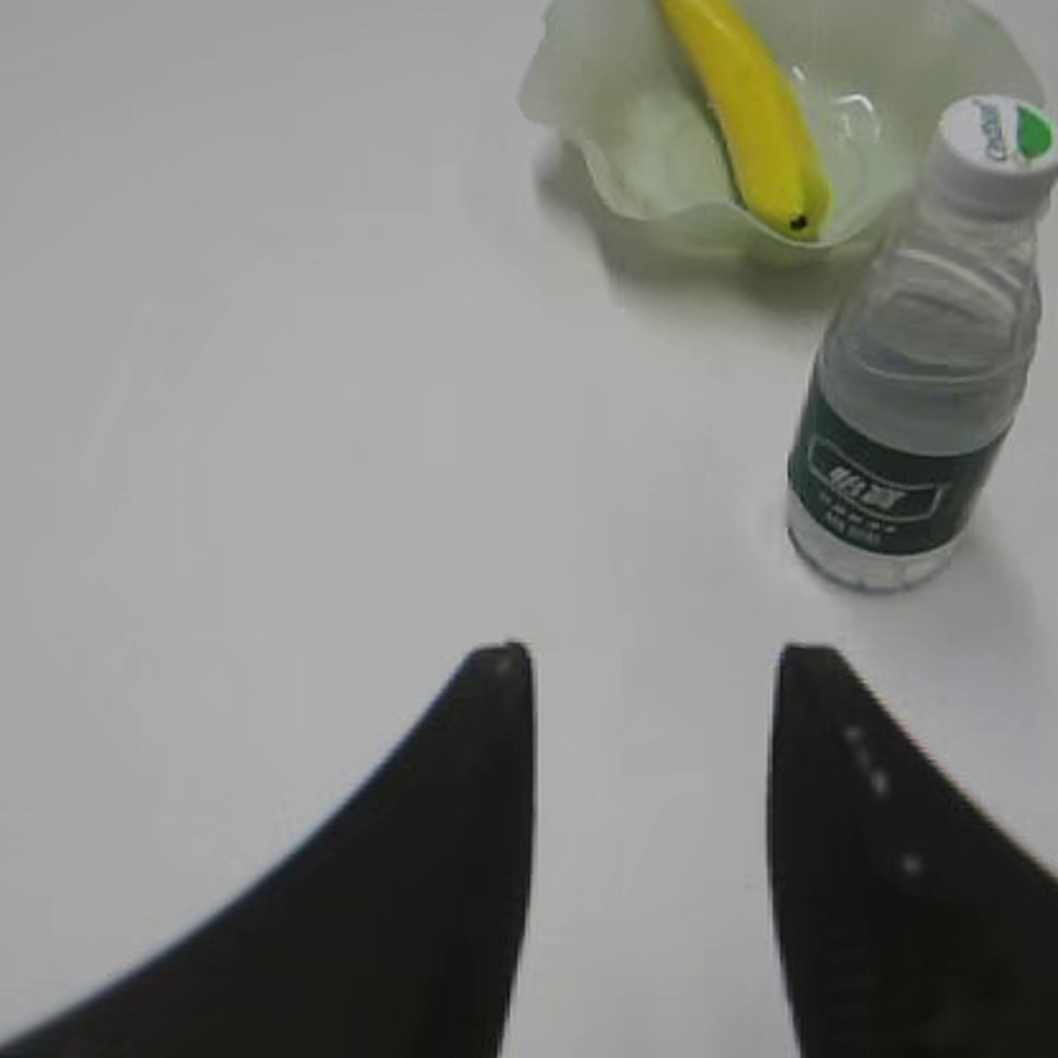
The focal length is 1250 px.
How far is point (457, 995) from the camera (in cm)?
8.1
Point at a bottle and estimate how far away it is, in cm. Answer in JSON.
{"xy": [931, 342], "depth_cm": 33.0}
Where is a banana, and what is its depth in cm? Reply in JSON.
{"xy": [766, 141], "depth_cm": 49.9}
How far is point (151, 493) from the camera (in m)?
0.429
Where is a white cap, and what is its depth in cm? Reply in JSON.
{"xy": [992, 166], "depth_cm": 29.5}
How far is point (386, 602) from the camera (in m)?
0.403
